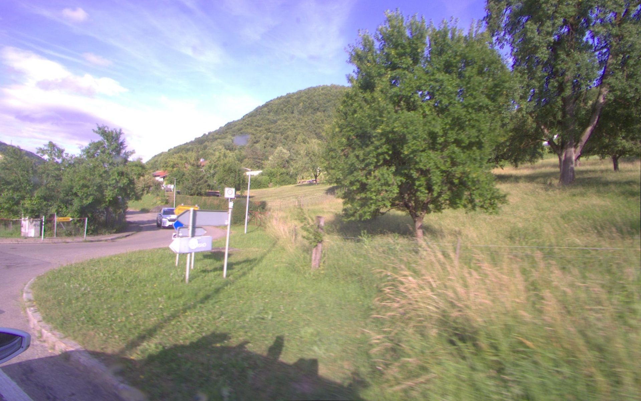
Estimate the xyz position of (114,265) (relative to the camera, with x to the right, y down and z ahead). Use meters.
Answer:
(-5.07, 1.38, 8.04)

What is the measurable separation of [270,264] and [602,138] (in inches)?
1207

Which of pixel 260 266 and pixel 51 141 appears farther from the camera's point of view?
pixel 51 141

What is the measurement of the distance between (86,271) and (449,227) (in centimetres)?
1426

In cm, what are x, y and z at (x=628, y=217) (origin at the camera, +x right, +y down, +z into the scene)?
(1209, 42, 1289)

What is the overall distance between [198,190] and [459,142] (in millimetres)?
38695

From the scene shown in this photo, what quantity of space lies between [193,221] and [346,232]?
8720 mm

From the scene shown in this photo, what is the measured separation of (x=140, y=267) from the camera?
8.03 m

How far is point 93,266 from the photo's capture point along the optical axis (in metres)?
7.72

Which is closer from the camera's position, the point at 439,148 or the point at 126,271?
the point at 126,271

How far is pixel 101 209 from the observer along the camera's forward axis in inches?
867

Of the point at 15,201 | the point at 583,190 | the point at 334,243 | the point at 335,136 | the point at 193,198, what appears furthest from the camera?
the point at 193,198

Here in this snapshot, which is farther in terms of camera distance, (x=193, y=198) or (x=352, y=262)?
(x=193, y=198)

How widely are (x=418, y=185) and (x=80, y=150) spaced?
20.2 metres

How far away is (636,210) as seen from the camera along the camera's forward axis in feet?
43.1

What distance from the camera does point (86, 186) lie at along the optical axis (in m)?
18.1

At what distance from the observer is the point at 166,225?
84.0 feet

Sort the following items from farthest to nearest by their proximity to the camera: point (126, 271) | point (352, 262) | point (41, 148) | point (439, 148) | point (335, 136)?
point (41, 148), point (335, 136), point (439, 148), point (352, 262), point (126, 271)

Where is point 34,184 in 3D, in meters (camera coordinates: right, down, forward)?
(-14.80, -1.09, 16.93)

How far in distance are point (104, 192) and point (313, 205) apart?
18666 millimetres

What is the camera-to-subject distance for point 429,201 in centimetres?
1145

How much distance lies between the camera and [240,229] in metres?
24.1

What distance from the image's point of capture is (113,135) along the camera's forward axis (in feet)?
67.8
